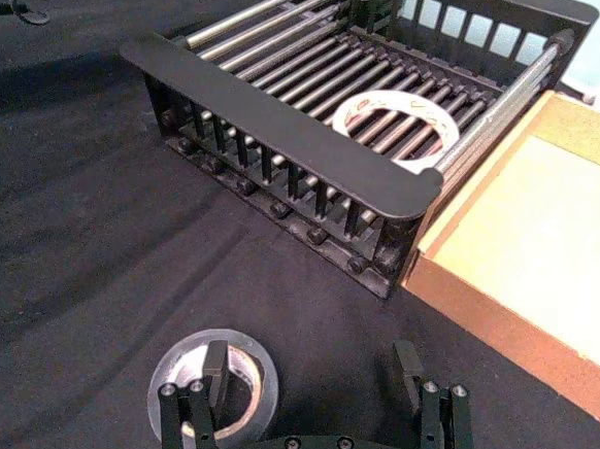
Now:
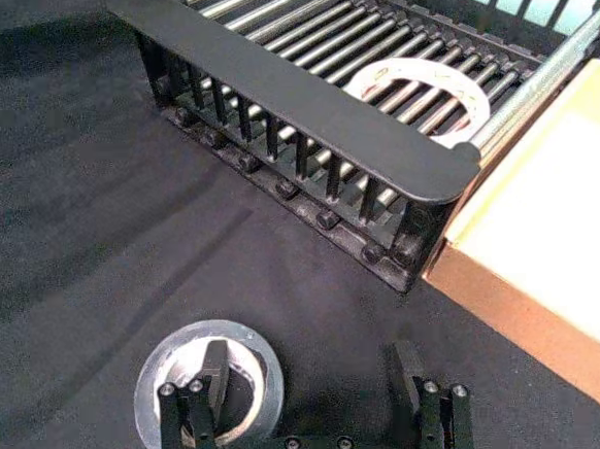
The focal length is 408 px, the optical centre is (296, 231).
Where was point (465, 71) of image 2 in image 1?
[438, 101]
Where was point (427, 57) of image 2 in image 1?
[404, 88]
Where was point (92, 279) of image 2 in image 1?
[107, 293]
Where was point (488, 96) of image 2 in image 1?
[458, 123]
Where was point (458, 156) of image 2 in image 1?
[423, 179]
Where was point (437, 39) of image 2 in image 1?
[413, 72]
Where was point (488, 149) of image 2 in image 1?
[452, 172]
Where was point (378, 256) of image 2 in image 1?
[362, 267]
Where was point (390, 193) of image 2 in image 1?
[370, 211]
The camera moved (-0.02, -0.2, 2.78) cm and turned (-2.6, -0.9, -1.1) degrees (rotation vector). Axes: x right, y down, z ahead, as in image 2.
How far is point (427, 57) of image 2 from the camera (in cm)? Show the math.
Same point in image 1: (404, 88)
Lens distortion: small
With the camera's turn undone = (404, 88) rotated by (2.6, 0.9, 1.1) degrees = (416, 68)
Parallax in x = 416 − 427 = -11 px
Pixels from centre = 416 − 296 = 120 px
Depth = (focal length × move right − pixels from centre × move ahead) / parallax = (408 × (-0.02) − 120 × 2.78) / (-11) = (-8.16 − 333.6) / (-11) = -341.76 / (-11) = 31.1 cm
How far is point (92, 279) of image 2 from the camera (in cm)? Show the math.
Same point in image 1: (107, 293)
Lens distortion: small
With the camera's turn undone = (107, 293) rotated by (2.6, 0.9, 1.1) degrees = (115, 270)
Parallax in x = 115 − 92 = 23 px
Pixels from centre = 115 − 296 = -181 px
Depth = (focal length × move right − pixels from centre × move ahead) / parallax = (408 × (-0.02) − (-181) × 2.78) / 23 = (-8.16 − (-503.18)) / 23 = 495.02 / 23 = 21.5 cm
